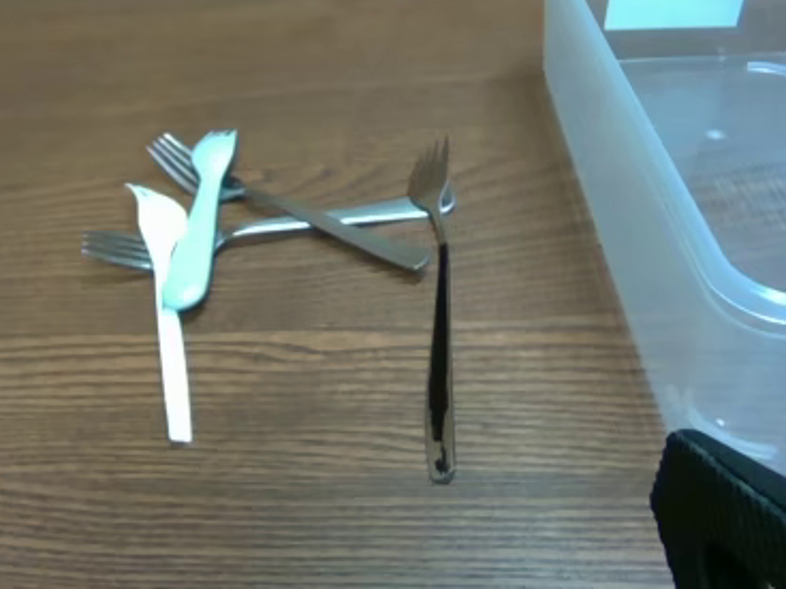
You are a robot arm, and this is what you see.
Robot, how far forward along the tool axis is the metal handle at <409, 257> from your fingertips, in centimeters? 22.3 cm
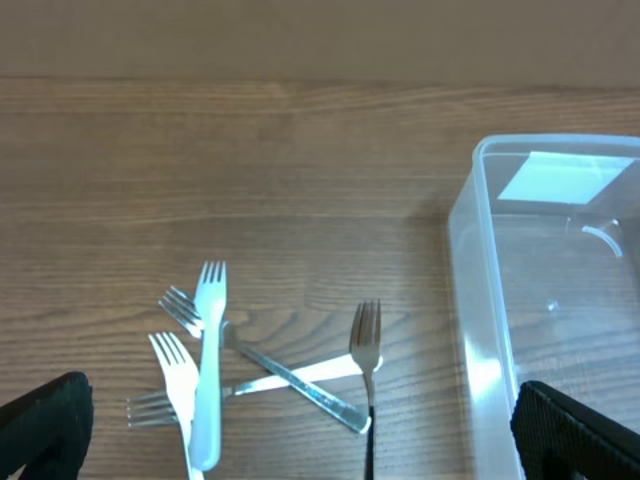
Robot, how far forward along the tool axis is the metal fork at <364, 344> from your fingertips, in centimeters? 20.8 cm
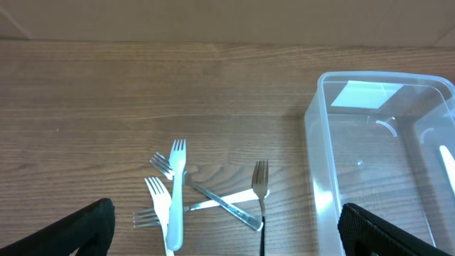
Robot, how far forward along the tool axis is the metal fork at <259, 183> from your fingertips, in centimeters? 20.7 cm
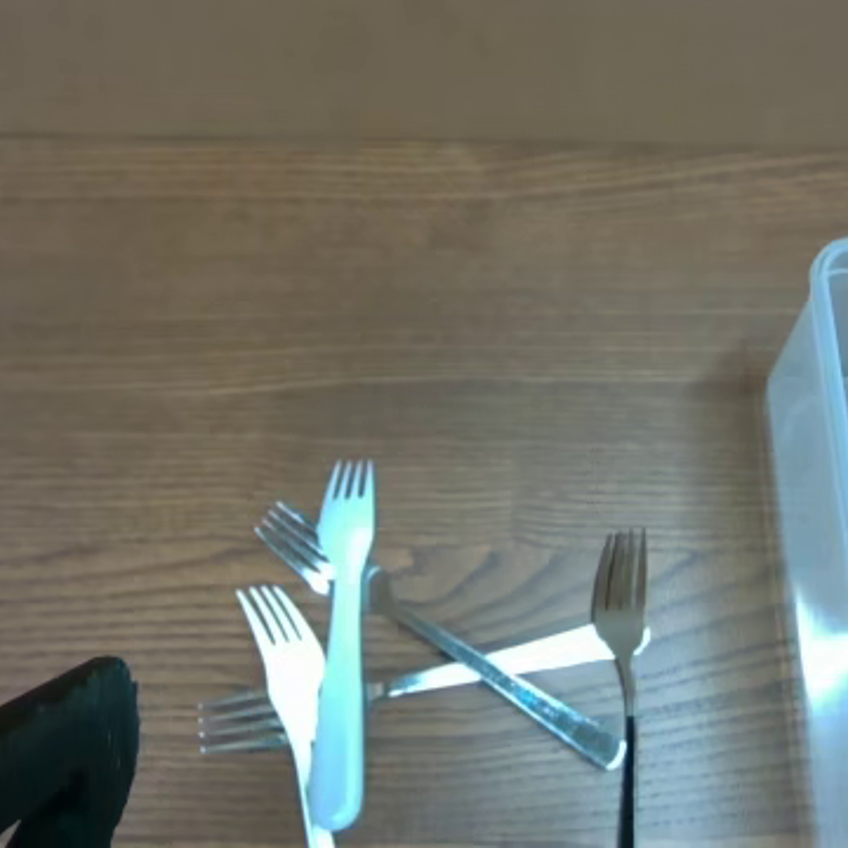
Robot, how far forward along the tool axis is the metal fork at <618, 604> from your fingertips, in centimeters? 20.9 cm
